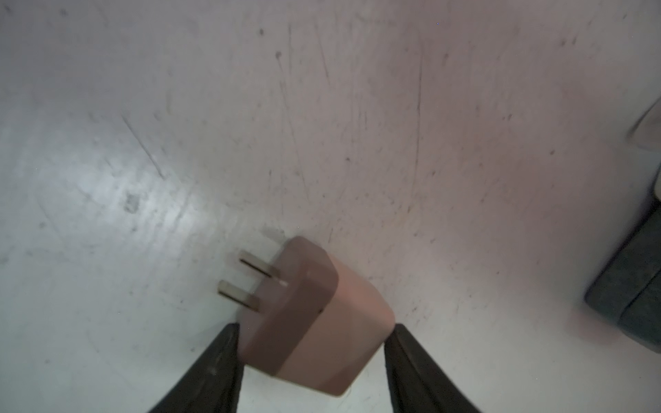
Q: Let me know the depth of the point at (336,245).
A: 4.0 in.
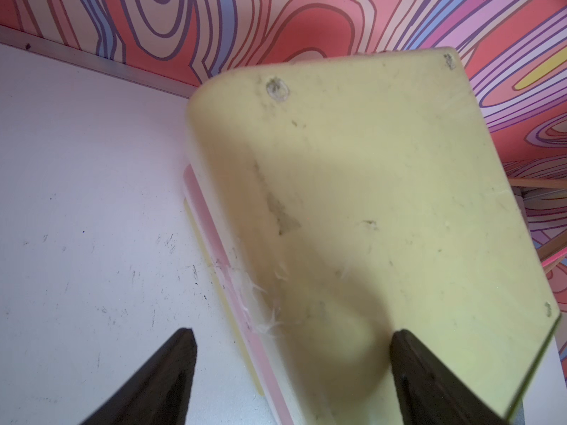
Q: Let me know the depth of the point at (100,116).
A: 11.1 in.
